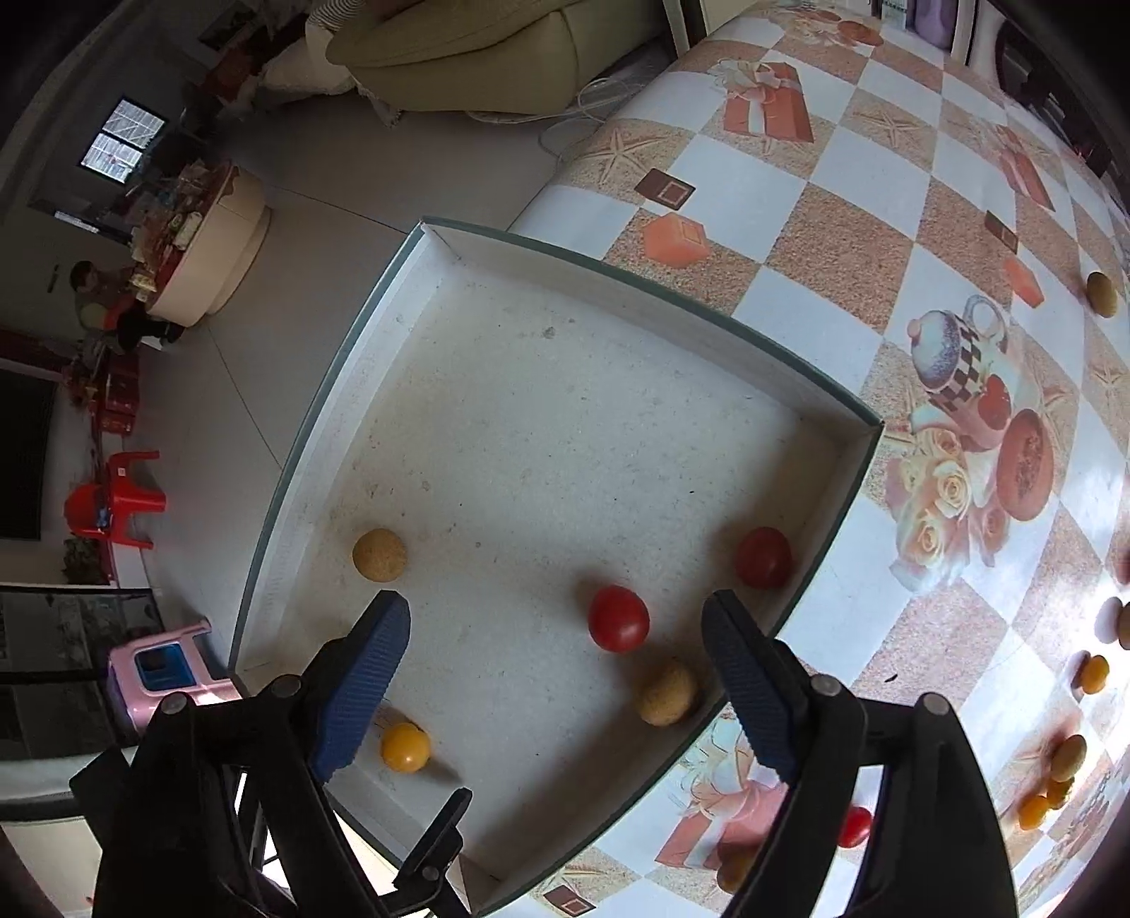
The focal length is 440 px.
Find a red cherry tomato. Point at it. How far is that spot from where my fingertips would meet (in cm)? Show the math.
Where the fingertips would meet: at (558, 601), depth ≈ 12.9 cm
Red cherry tomato: at (618, 619), depth ≈ 14.4 cm
Forward = object depth − fingertip depth = 14.4 − 12.9 = 1.5 cm
Right of the fingertips ≈ 2.1 cm
Down from the fingertips ≈ 1.1 cm
Total distance = √(forward² + right² + down²) = √(1.5² + 2.1² + 1.1²) = 2.8 cm
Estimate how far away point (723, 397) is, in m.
0.16
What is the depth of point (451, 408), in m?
0.20
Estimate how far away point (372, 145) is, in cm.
117.8
